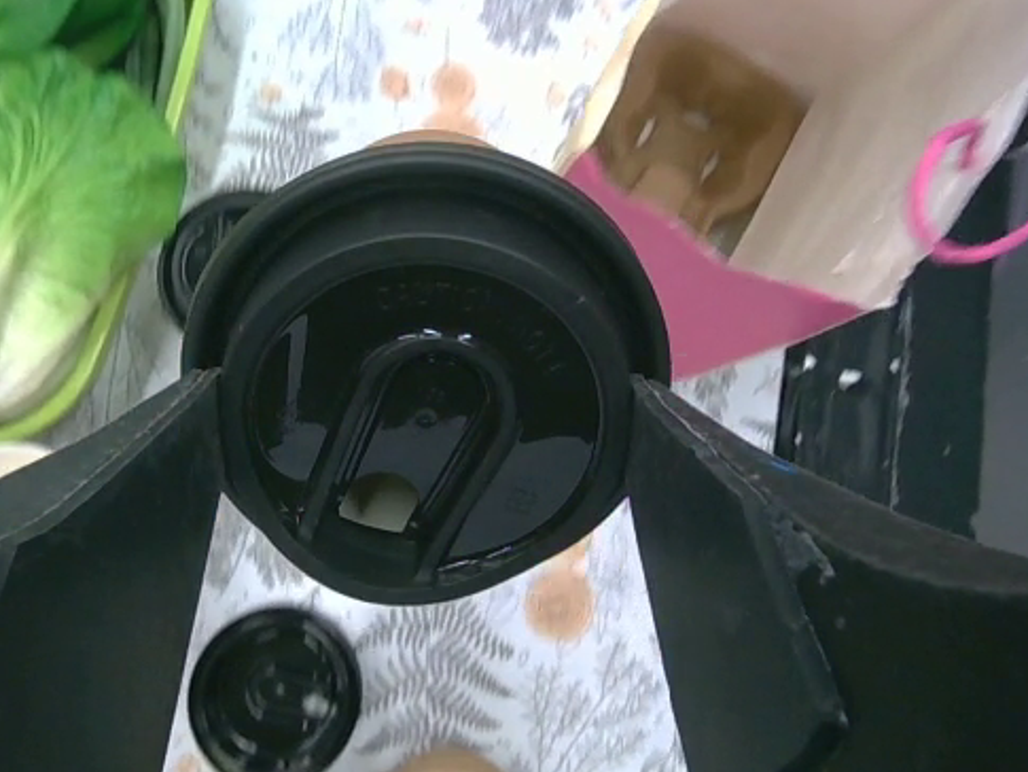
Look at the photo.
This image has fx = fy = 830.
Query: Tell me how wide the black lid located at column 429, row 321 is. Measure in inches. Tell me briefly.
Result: About 3.0 inches, judging by the image.
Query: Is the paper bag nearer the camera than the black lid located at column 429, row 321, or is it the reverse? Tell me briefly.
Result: The black lid.
